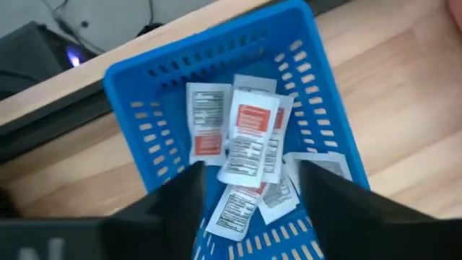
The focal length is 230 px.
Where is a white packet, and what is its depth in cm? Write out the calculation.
Position in the image: (207, 94)
Endpoints: (206, 163), (209, 83)
Apparent size = sqrt((209 - 206)^2 + (163 - 83)^2) = 80 px
Actual size ≈ 5.9 cm
Depth = focal length * actual size / apparent size = 230 * 5.9 / 80 = 17.0 cm
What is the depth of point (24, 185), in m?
0.17
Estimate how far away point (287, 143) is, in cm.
18.0
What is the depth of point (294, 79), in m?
0.15
